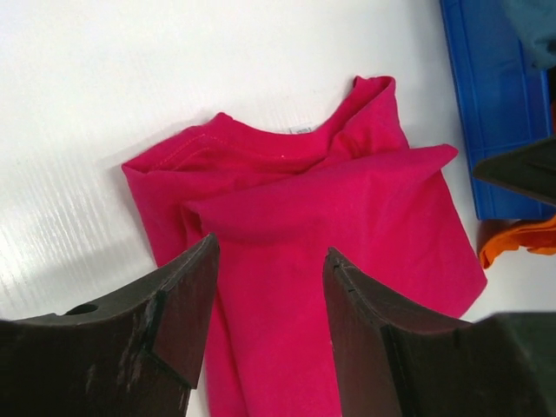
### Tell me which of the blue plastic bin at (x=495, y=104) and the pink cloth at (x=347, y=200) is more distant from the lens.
the blue plastic bin

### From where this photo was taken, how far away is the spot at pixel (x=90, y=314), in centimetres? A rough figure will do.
8 cm

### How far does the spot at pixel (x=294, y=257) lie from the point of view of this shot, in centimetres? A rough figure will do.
23 cm

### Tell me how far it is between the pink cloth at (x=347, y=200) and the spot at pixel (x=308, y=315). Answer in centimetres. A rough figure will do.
8 cm

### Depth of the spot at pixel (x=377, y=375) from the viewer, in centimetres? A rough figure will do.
7 cm

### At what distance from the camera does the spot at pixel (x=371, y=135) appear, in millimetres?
280 mm

